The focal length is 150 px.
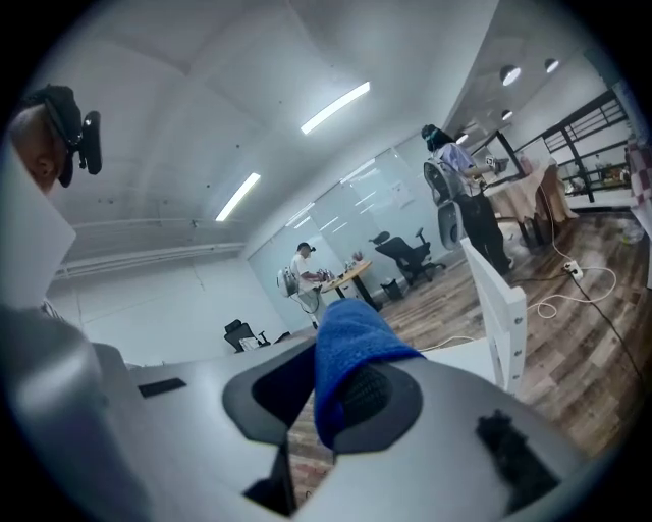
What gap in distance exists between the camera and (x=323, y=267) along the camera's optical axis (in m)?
3.33

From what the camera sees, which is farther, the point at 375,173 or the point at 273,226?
the point at 273,226

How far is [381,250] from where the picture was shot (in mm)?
2313

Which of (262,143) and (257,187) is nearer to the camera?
(262,143)

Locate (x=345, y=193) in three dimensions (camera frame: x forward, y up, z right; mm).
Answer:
(2959, 1425, 355)

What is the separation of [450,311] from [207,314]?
3.94 m

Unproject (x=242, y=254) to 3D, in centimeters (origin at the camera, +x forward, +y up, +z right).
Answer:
(395.6, 24.0, -238.9)

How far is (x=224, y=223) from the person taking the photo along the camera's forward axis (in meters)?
3.36

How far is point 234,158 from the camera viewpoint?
93.10 inches

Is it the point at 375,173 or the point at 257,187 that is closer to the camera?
the point at 375,173

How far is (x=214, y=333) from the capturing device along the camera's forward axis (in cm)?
247.1

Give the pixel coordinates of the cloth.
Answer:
[345, 347]

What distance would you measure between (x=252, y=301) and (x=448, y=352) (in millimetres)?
3970

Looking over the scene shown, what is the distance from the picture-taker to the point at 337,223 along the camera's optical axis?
3.10 metres

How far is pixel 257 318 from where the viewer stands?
3438 mm

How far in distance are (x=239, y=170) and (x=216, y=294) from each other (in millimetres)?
2714

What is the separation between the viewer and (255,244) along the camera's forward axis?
3.79m

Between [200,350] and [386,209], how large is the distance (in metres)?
4.42
